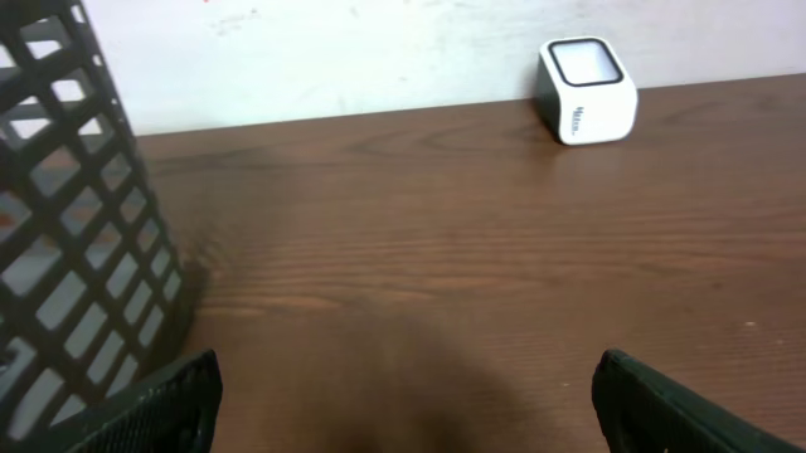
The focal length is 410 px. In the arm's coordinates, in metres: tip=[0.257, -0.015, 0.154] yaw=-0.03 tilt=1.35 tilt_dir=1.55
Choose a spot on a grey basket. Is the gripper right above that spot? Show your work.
Grey basket: at (91, 272)
Where the gripper would land: below the image
Error right in the image ≈ -0.159 m
Error up in the image ≈ 0.089 m
Image right, in the arm's axes = (cos(yaw), sin(yaw)) = (cos(-0.03), sin(-0.03)) = (1.000, -0.030)
Image up, in the arm's axes = (-sin(yaw), cos(yaw)) = (0.030, 1.000)
Move = error right × image right + error up × image up = -0.159 × (1.000, -0.030) + 0.089 × (0.030, 1.000) = (-0.156, 0.094) m
Goal = tip + move = (0.257, -0.015) + (-0.156, 0.094) = (0.101, 0.079) m
Distance to move = √((-0.156)² + 0.094²) = 0.182 m
Lined up (within 0.02 m)? 0.182 ≥ 0.02, so no
